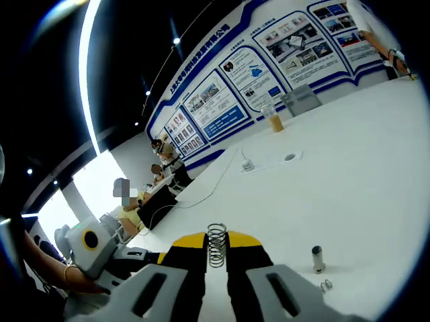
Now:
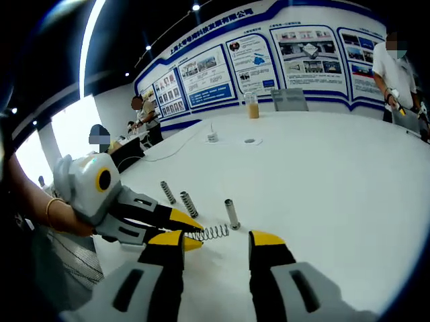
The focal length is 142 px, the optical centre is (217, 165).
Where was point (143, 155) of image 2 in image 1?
[176, 202]
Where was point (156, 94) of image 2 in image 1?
[171, 136]
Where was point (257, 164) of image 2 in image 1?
[312, 182]
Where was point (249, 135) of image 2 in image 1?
[285, 151]
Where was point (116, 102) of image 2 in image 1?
[134, 152]
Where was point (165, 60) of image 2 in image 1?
[168, 100]
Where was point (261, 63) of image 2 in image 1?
[259, 74]
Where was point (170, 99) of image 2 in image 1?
[186, 137]
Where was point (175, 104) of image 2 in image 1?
[193, 141]
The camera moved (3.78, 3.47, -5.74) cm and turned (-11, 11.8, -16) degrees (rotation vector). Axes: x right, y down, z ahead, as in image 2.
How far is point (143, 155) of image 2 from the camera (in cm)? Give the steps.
In image 1: (176, 202)
Lens distortion: too large to triangulate
Depth ≈ 75.9 cm
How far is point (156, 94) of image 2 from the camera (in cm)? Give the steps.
In image 1: (171, 136)
Lens distortion: too large to triangulate
Depth ≈ 331.7 cm
